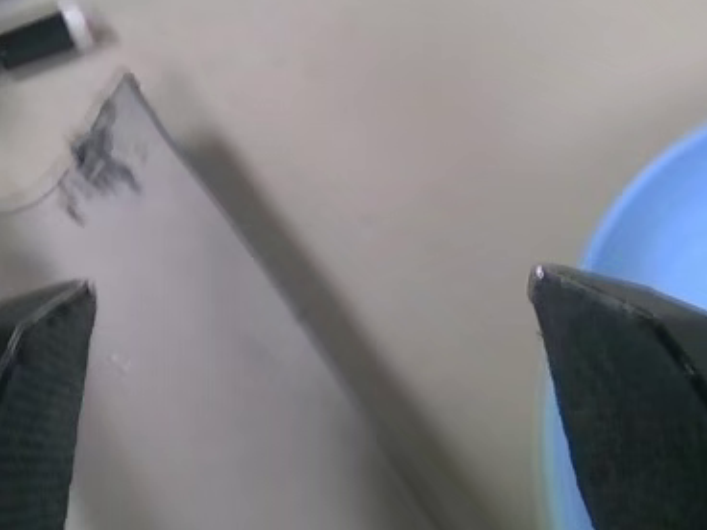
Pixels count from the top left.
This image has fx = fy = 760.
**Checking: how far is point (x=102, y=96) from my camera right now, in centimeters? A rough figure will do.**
23 cm

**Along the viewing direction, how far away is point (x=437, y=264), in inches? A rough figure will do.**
8 in

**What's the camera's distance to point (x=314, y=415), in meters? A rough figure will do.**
0.18 m

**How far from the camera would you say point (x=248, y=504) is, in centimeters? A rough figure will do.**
17 cm

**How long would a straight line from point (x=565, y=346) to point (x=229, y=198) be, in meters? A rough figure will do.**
0.14 m

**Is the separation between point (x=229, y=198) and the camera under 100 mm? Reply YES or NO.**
NO

